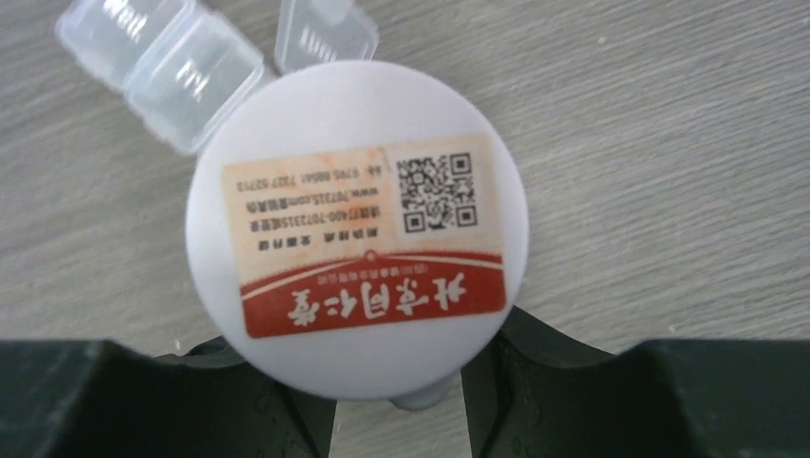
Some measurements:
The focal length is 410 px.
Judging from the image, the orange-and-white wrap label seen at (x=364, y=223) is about 4 cm long.
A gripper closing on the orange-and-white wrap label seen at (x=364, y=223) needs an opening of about 3 cm.
